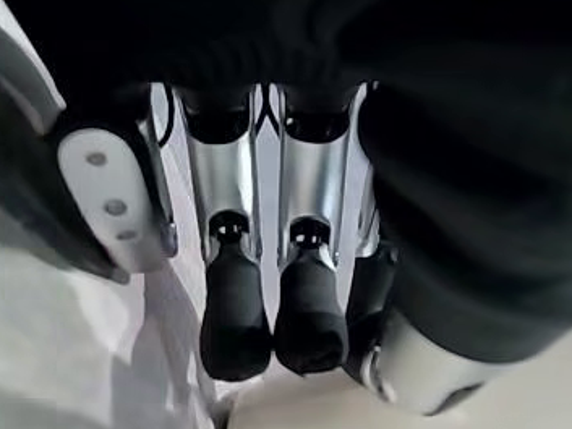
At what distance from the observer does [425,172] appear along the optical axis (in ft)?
0.210

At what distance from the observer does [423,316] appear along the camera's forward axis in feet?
0.266

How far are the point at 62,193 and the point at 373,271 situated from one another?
0.255ft

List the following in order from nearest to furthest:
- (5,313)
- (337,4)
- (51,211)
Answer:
1. (337,4)
2. (5,313)
3. (51,211)

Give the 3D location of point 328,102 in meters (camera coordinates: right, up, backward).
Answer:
(0.009, 0.022, -0.110)

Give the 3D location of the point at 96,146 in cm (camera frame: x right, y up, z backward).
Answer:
(-3.3, 1.2, -9.2)

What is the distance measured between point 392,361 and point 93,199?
0.222ft

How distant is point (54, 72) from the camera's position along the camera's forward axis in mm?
81

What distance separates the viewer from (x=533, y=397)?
145mm

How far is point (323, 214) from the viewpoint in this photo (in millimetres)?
136

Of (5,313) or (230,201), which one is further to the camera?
(230,201)

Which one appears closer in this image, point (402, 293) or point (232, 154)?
point (402, 293)

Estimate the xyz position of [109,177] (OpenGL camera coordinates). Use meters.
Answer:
(-0.033, 0.007, -0.097)

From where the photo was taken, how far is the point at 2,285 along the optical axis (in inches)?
3.39

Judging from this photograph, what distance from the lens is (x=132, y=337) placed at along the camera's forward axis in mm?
128

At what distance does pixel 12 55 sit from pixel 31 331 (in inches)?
2.79

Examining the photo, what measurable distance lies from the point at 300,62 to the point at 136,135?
0.119 feet

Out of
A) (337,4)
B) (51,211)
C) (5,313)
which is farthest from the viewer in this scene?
(51,211)

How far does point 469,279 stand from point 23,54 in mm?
120

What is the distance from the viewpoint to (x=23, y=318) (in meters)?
0.088

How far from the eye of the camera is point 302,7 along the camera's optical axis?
62 millimetres

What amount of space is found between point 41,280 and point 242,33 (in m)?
0.062
